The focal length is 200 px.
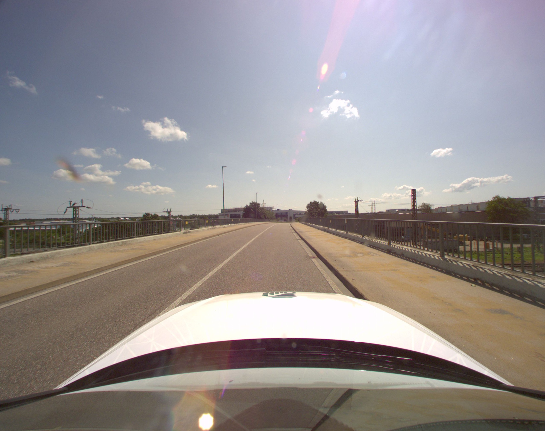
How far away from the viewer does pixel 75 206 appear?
25027 millimetres

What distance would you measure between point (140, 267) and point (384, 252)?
8.07m

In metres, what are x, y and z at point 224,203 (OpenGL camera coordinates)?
(-7.32, 1.47, -28.87)

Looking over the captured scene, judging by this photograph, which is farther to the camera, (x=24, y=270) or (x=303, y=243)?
(x=303, y=243)

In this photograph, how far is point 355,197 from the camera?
4573 cm

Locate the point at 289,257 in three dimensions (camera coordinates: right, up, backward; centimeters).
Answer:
(47, -153, -736)

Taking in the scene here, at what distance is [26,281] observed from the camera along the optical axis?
174 inches

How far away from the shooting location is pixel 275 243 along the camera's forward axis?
437 inches

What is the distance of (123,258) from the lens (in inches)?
267

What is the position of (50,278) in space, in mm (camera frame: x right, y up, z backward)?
(-5129, -1426, -4622)

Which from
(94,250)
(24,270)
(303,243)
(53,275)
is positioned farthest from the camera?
(303,243)

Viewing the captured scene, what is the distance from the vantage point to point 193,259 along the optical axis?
7.21 metres

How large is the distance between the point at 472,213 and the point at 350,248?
91144mm

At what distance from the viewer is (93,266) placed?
5726mm

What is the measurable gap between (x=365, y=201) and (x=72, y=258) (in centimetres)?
4558

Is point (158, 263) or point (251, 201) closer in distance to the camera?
point (158, 263)

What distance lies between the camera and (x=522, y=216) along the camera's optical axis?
61.3 metres

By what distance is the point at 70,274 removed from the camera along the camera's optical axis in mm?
4951

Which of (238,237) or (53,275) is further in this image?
(238,237)

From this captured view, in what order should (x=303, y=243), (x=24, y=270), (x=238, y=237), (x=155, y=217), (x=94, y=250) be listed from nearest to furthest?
(x=24, y=270) → (x=94, y=250) → (x=303, y=243) → (x=238, y=237) → (x=155, y=217)

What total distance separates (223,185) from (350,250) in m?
23.9

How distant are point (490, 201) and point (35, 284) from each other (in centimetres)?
9930

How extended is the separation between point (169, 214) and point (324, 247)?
147ft
